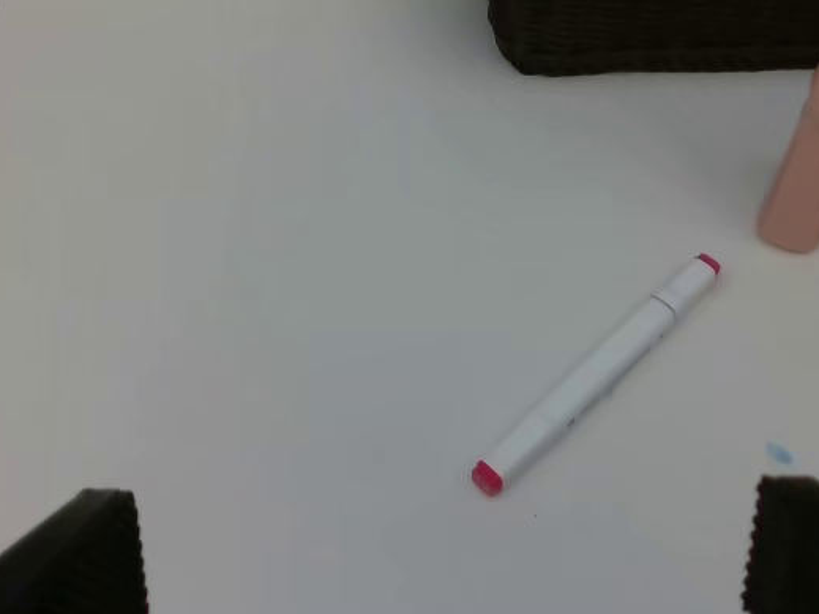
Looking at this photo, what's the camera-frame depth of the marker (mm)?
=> about 383mm
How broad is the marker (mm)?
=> about 15mm
